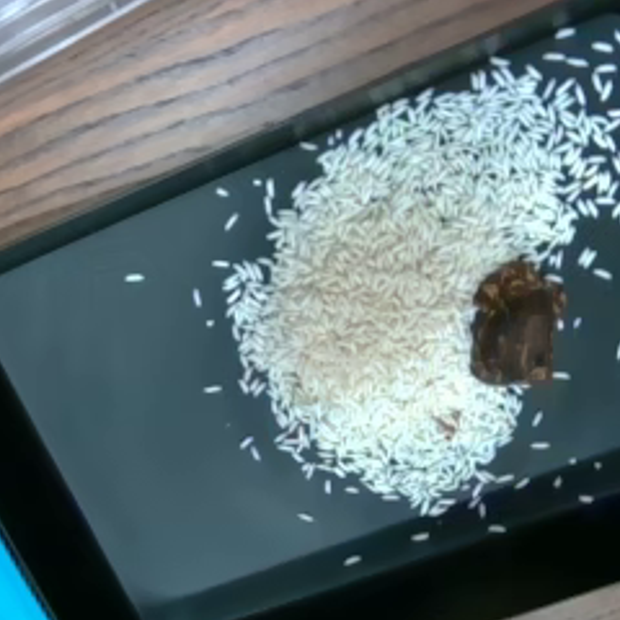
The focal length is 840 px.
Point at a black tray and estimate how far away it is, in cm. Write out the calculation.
Location: (83, 357)
Opposite edges: (294, 118), (509, 616)
Apparent span = √((509 − 294)² + (616 − 118)²) = 542 px
Actual span ≈ 19.6 cm
Depth = focal length × actual span ÷ apparent span = 840 × 19.6 ÷ 542 = 30.4 cm
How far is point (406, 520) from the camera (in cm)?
33.0
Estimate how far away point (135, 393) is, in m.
0.32
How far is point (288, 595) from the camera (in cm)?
34.6
